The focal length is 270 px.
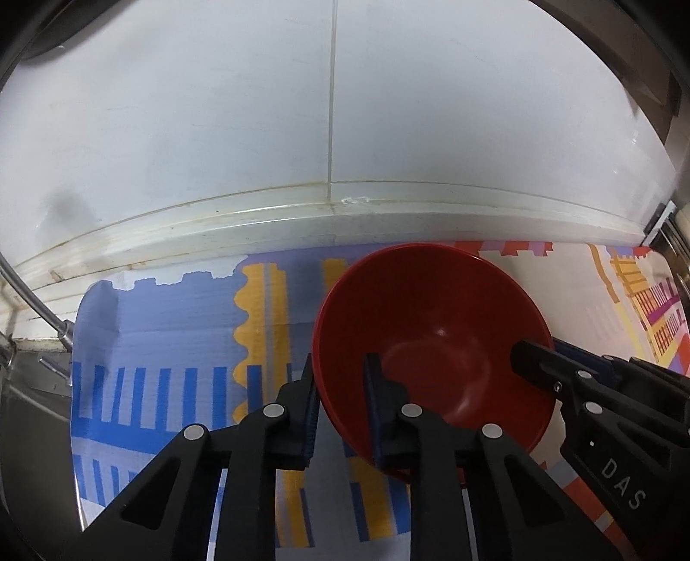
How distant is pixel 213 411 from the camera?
5.38 inches

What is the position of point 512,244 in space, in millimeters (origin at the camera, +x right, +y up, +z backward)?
(170, 49, -222)

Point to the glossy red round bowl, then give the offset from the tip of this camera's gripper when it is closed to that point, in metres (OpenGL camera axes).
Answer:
(431, 345), offset (0.056, 0.002, -0.024)

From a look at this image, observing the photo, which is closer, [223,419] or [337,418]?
[337,418]

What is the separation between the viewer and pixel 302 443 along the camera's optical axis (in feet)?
0.224

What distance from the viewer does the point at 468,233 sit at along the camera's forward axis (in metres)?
0.215

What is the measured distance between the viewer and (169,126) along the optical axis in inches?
4.54

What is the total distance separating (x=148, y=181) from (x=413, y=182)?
200 millimetres

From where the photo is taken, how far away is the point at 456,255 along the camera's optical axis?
0.138 m

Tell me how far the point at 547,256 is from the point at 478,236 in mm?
95

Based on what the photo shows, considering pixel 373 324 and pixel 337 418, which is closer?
pixel 337 418

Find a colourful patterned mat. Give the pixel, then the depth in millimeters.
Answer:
(173, 337), 161 millimeters

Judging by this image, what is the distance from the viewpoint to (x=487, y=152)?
16.7 cm

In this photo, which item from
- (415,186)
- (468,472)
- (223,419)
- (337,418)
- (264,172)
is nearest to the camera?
(468,472)

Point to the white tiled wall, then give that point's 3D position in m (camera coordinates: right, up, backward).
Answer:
(216, 130), at (-0.078, 0.101, -0.128)

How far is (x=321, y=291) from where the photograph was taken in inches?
7.35

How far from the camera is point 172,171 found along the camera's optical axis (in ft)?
0.464

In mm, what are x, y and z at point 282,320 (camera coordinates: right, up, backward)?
(-40, -18, -174)

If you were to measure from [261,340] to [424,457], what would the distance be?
0.133 m

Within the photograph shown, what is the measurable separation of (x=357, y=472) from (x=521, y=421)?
91 millimetres
